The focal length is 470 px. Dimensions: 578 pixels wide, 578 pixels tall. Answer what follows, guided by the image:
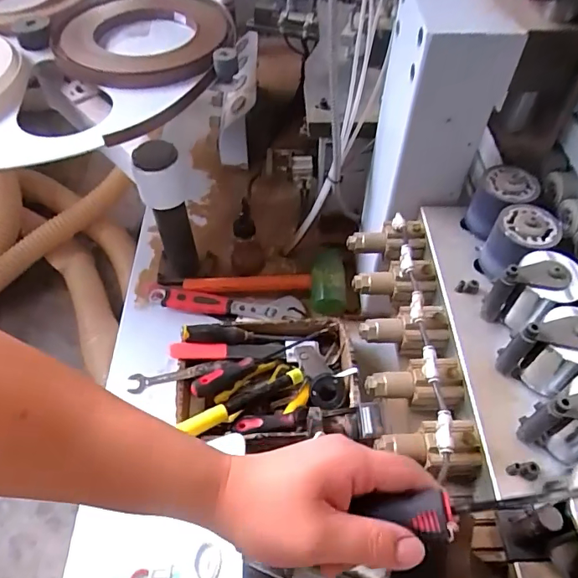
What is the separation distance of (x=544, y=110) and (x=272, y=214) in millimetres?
690

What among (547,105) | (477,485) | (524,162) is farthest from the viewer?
(524,162)

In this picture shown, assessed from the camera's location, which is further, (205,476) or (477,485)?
(477,485)

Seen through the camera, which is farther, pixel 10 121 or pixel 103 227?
pixel 103 227

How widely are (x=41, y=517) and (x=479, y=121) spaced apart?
1.356 meters

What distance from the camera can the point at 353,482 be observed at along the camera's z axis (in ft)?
0.974

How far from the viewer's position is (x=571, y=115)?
0.589 metres

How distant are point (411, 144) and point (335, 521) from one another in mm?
494

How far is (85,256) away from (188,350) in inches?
43.70

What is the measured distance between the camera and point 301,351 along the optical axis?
0.821 metres

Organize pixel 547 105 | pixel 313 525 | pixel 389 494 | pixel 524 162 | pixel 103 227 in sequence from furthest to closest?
1. pixel 103 227
2. pixel 524 162
3. pixel 547 105
4. pixel 389 494
5. pixel 313 525

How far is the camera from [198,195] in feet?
3.711

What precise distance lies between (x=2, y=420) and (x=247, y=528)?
0.524ft

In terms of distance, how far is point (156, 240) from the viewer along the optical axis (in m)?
1.050

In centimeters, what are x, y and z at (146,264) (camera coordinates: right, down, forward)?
(-30.9, -5.3, 101.9)

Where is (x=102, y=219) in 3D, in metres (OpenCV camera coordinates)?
(-0.694, -0.257, 1.757)

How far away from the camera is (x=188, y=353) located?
2.599 ft

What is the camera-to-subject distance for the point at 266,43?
1458 millimetres

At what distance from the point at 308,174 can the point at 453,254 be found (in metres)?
0.362

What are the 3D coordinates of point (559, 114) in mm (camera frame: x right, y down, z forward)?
(338, -219, 591)

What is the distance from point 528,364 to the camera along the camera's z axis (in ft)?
1.655

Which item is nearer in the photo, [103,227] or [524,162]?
[524,162]

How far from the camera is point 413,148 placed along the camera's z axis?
0.628 meters
